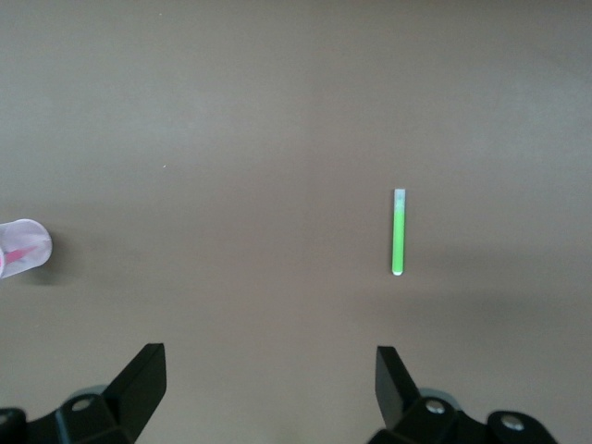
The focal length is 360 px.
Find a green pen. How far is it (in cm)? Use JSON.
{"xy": [399, 232], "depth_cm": 54.5}
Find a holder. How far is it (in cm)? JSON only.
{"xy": [23, 249], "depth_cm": 52.7}
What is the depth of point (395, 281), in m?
0.563
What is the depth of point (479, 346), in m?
0.569
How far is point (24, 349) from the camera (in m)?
0.627
